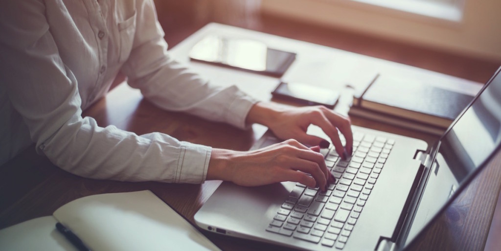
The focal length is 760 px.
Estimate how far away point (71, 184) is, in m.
1.13
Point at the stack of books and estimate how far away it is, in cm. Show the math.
Location: (410, 103)
Edges: (353, 99), (466, 106)
Span in the image = sqrt((466 - 353)**2 + (106 - 99)**2) = 113 px
Real span ~ 20.1 cm
Depth = focal length * real span / span in the image = 760 * 20.1 / 113 = 135.2 cm
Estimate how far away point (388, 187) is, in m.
1.15
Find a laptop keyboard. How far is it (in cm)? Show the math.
Location: (338, 197)
Edges: (294, 237), (388, 139)
Span in the image = sqrt((388 - 294)**2 + (237 - 139)**2) = 136 px
Real span ~ 19.9 cm
Depth = focal length * real span / span in the image = 760 * 19.9 / 136 = 111.2 cm
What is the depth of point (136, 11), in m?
1.35
